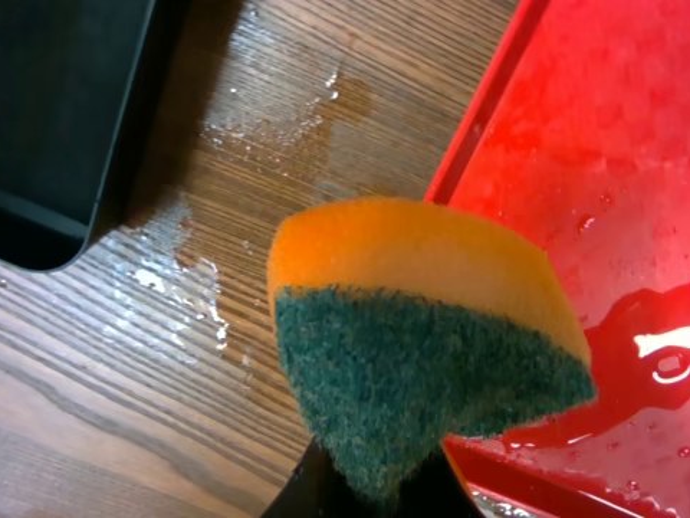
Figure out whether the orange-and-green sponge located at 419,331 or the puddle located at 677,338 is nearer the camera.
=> The orange-and-green sponge
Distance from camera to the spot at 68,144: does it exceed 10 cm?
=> Yes
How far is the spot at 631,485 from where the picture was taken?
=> Roughly 25.6 cm
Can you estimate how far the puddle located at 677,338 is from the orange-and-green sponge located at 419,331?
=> Roughly 23.9 cm
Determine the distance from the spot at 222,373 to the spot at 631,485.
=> Roughly 24.3 cm
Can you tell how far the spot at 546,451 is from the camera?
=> Roughly 25.5 cm
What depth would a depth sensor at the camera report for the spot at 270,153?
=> Roughly 22.8 cm
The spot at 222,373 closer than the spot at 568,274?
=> No
